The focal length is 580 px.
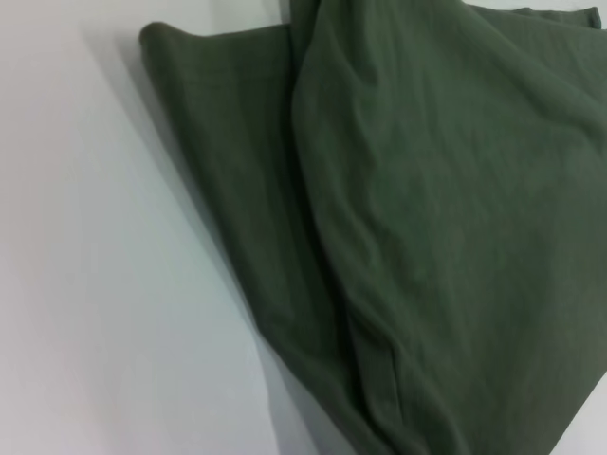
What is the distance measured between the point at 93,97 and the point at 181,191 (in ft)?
0.138

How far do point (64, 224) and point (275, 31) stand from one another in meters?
0.131

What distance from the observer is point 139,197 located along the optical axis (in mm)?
194

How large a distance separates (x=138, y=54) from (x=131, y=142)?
0.116ft

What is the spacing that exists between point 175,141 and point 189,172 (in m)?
0.012

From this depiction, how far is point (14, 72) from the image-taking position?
176 mm

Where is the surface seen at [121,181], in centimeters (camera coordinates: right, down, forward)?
(-5.8, -1.7, 19.1)

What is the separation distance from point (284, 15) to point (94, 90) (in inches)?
4.29

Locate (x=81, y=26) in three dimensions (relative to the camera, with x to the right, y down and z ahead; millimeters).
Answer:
(-72, -69, 194)

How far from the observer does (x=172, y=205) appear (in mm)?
202

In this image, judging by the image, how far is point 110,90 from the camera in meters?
0.196

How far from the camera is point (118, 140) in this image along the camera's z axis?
194 millimetres

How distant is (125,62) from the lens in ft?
0.666

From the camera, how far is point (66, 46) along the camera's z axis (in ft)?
0.620

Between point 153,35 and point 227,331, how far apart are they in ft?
0.360

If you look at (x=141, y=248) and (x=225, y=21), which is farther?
(x=225, y=21)

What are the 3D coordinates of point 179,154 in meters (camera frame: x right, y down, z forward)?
(-0.043, -0.028, 0.210)

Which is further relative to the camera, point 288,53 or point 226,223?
point 288,53

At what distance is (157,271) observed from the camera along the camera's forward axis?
193 mm

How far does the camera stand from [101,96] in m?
0.193

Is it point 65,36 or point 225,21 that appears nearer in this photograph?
point 65,36
